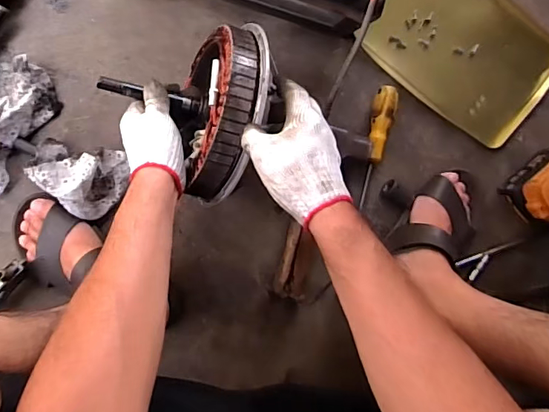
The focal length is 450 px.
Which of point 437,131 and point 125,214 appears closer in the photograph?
point 125,214

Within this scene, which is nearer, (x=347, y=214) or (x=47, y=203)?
(x=347, y=214)

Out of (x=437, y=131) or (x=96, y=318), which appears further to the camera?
(x=437, y=131)

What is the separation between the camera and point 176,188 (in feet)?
1.528

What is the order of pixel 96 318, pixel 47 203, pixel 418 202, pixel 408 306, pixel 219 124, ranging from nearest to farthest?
pixel 96 318
pixel 408 306
pixel 219 124
pixel 47 203
pixel 418 202

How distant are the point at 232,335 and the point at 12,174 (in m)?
0.398

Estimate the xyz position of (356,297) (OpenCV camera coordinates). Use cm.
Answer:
(6.4, 7.1, 39.1)

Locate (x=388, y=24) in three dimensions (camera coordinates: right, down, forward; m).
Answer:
(0.176, -0.285, 0.703)

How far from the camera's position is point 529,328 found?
50.3cm

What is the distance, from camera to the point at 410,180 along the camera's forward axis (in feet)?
2.417

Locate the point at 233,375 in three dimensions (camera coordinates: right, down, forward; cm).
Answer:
(-6.5, 24.5, 70.0)

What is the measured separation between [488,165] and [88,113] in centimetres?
62.7

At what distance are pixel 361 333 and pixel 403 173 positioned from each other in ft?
1.282

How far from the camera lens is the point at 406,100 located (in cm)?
72.9

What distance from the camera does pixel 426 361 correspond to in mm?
371

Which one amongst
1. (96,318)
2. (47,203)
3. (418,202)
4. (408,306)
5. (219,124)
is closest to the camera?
(96,318)

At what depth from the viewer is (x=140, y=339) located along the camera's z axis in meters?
0.350

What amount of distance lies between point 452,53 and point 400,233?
298mm

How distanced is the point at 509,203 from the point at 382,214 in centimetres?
20.2

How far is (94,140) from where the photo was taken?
2.025ft

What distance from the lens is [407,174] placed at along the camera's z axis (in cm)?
73.6

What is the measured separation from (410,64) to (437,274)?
12.79 inches

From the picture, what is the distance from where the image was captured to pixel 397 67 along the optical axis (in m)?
0.718
